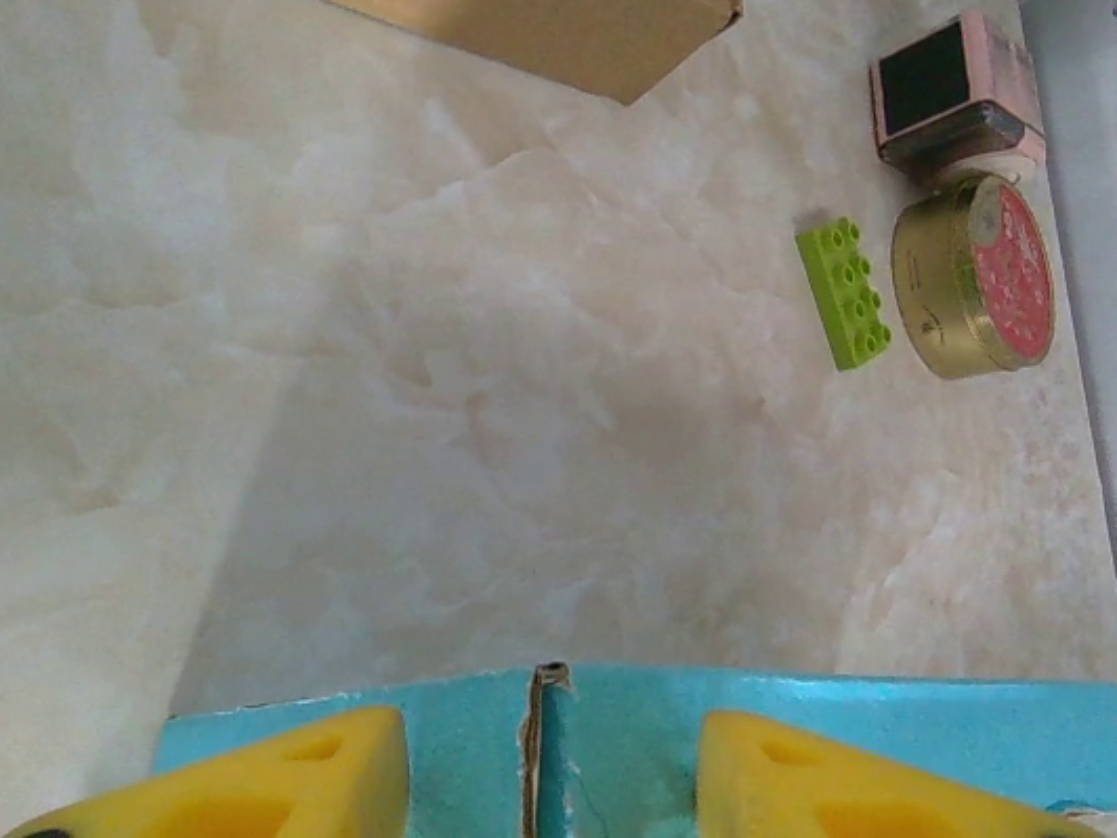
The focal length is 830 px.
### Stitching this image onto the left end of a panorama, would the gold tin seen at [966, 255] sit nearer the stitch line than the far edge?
Yes.

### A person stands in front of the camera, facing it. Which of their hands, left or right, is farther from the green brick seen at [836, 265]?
Right.

